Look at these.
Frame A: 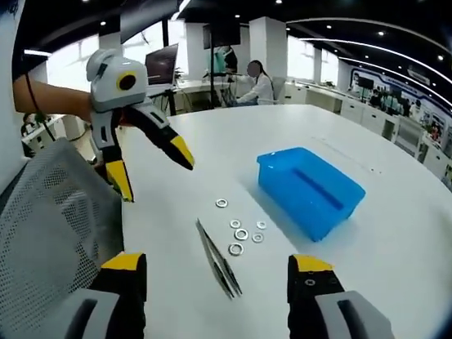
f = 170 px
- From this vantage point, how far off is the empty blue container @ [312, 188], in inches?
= 11.7
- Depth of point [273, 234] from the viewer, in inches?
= 8.5
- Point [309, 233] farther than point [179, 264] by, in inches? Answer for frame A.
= 1.2
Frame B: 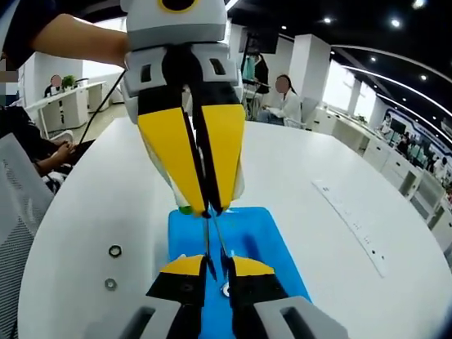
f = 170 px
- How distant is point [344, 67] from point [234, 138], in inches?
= 236.2
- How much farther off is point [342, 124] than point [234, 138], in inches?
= 90.8
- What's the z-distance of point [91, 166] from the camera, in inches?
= 11.8
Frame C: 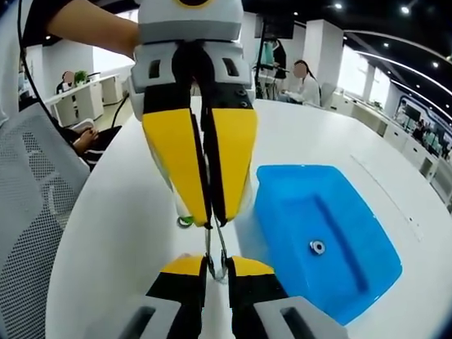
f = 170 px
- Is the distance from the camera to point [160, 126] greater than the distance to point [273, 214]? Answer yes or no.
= No
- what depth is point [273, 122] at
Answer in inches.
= 18.3
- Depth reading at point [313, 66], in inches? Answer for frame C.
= 122.5
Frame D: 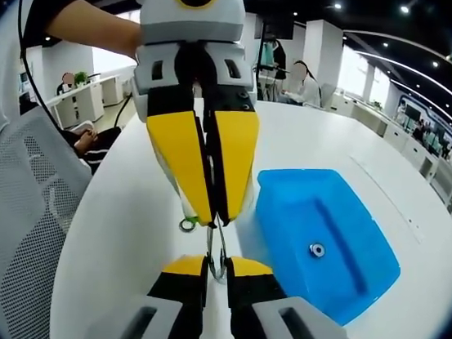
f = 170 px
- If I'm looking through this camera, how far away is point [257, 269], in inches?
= 3.3
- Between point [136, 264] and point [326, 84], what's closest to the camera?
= point [136, 264]
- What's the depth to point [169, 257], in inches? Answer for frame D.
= 5.7
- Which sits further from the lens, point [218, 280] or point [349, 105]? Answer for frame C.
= point [349, 105]
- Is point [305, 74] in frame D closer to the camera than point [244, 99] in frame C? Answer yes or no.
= No
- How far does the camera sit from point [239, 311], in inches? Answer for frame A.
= 5.1
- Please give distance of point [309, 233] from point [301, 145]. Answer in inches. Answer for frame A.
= 12.8
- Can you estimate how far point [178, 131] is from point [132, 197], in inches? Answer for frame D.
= 6.8
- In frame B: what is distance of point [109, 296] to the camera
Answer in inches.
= 4.6
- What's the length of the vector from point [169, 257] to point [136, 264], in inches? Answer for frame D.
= 1.4
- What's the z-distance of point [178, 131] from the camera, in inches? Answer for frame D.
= 2.9
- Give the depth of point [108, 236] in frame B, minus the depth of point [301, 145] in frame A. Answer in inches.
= -11.3
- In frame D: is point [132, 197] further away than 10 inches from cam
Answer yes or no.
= No
